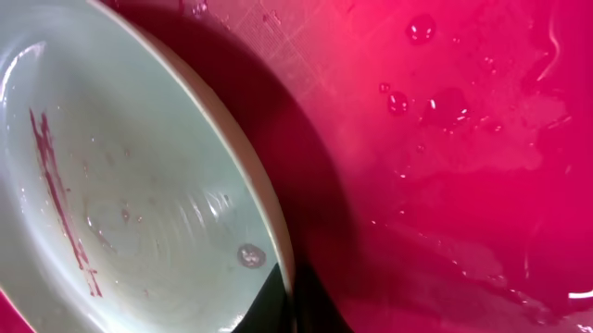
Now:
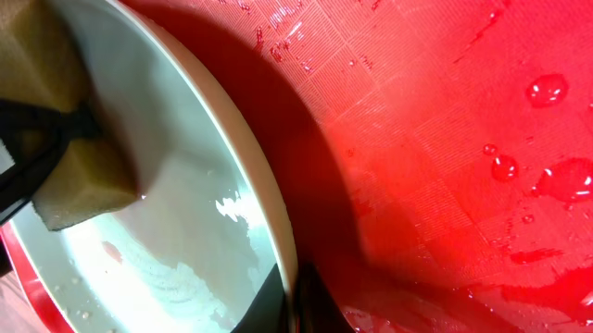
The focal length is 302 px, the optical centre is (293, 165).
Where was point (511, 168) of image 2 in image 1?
[404, 104]
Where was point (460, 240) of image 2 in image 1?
[371, 176]
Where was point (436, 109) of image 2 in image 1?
[337, 55]
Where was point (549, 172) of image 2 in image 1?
[433, 103]
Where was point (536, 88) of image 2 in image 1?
[413, 28]
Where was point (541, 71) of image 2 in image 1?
[414, 12]
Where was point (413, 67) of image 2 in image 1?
[314, 18]
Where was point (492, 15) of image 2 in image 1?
out of view
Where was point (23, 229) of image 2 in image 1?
out of view
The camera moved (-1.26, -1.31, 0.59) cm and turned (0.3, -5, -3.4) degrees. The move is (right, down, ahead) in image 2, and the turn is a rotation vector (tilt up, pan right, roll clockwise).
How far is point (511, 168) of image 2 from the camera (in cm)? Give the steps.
Match in image 1: (404, 104)
Lens distortion: small
Without the rotation = (404, 104) rotated by (-0.3, 5, 3.4) degrees = (438, 111)
Parallax in x = 438 - 511 = -73 px
Pixels from centre = 438 - 293 = 145 px
Depth = (focal length × move right - pixels from centre × move ahead) / parallax = (302 × (-1.26) - 145 × 0.59) / (-73) = (-380.52 - 85.55) / (-73) = -466.07 / (-73) = 6.4 cm
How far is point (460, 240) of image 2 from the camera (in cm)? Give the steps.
Match in image 1: (371, 176)
Lens distortion: small
Without the rotation = (371, 176) rotated by (-0.3, 5, 3.4) degrees = (399, 183)
Parallax in x = 399 - 460 = -61 px
Pixels from centre = 399 - 293 = 106 px
Depth = (focal length × move right - pixels from centre × move ahead) / parallax = (302 × (-1.26) - 106 × 0.59) / (-61) = (-380.52 - 62.54) / (-61) = -443.06 / (-61) = 7.3 cm
